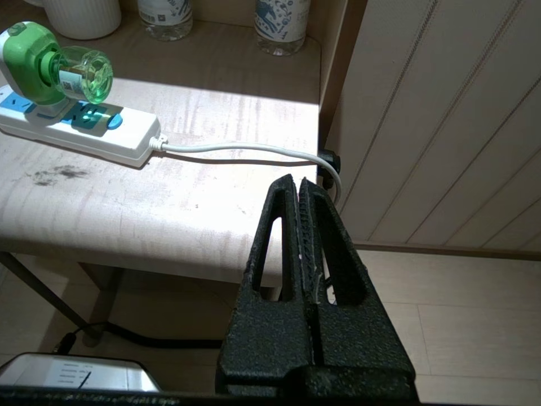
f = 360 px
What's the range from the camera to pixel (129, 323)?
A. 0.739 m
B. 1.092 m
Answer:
B
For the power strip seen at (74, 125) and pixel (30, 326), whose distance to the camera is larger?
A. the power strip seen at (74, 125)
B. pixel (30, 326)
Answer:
B
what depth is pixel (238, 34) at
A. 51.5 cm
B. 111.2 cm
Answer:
A
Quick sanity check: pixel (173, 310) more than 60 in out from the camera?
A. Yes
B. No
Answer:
B
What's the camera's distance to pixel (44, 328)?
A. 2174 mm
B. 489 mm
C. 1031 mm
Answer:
C
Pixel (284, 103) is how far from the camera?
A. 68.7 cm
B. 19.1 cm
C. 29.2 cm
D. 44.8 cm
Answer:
D
